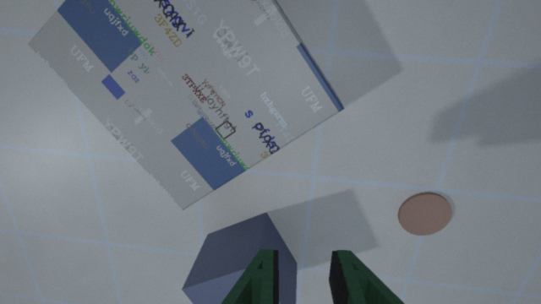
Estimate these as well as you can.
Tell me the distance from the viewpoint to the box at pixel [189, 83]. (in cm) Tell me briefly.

10.8 cm or so.

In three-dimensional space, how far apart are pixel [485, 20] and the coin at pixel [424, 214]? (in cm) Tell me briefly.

8.8 cm

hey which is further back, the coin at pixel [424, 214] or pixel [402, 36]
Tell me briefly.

I think the coin at pixel [424, 214].

